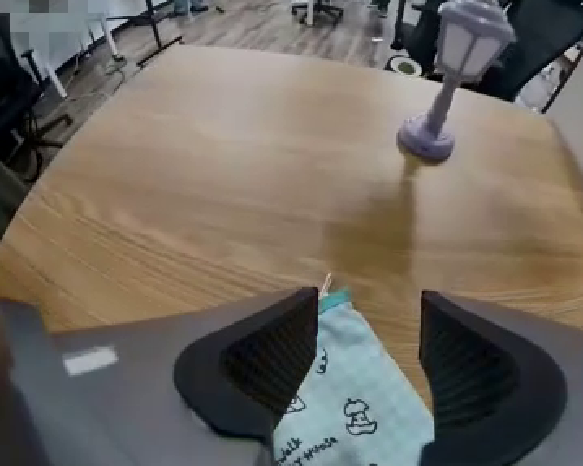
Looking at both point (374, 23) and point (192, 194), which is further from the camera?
point (374, 23)

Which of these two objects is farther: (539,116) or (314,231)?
(539,116)

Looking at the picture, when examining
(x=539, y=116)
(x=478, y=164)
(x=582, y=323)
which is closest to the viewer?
(x=582, y=323)

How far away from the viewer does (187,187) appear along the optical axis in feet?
0.88

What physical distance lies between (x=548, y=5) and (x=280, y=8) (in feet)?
10.84

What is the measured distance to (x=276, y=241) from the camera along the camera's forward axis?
0.23 m

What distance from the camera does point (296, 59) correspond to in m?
0.38

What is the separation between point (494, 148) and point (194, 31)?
130.33 inches

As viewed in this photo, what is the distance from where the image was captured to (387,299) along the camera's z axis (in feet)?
0.65

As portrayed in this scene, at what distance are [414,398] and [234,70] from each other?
0.48 meters

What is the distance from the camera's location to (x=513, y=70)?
0.53m

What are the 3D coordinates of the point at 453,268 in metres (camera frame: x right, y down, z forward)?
(0.148, 0.041, 0.200)

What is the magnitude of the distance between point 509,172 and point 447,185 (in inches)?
4.42

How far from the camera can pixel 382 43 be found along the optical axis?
197.3cm

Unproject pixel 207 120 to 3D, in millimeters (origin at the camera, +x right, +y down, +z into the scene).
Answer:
(-119, -142, 313)

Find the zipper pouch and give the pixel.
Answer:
(341, 452)

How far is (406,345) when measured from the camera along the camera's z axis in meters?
0.18

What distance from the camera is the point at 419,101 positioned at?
0.31 meters
